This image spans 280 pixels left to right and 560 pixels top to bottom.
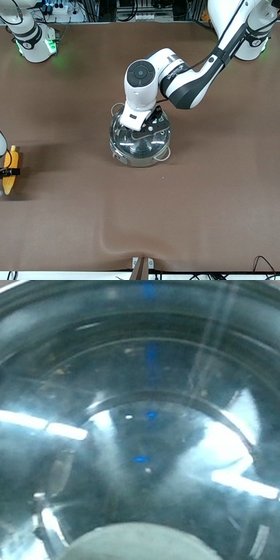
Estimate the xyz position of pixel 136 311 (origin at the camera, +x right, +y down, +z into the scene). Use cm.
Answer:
(-0.1, -3.9, 18.6)

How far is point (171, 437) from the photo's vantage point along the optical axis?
0.723 feet

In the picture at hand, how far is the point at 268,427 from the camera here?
0.212 m

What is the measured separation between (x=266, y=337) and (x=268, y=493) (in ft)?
0.241

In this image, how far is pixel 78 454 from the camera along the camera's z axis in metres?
0.220

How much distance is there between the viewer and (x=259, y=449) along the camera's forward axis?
0.217 m

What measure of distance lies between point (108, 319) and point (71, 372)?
29 mm

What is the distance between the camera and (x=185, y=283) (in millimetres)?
175

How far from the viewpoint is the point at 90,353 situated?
0.660ft

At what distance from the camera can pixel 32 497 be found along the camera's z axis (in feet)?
0.719

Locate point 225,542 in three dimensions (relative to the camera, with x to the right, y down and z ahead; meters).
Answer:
(0.039, 0.057, 0.226)

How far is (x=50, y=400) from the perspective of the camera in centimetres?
20.9

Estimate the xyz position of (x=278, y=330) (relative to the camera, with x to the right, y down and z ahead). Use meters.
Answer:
(0.050, -0.032, 0.180)

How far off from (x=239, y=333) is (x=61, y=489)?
3.98 inches

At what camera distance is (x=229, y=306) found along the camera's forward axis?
17.8 centimetres
